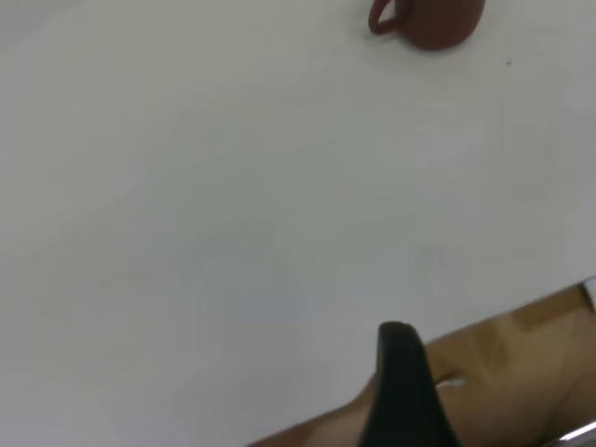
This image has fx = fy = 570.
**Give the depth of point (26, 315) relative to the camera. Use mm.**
540mm or so.

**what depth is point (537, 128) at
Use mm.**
591mm, roughly.

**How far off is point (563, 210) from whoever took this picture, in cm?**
The depth is 56.0cm.

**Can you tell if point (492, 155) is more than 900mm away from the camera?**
no

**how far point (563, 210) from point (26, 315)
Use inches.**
Looks like 20.6in.

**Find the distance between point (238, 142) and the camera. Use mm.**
The camera is 597mm from point (238, 142).

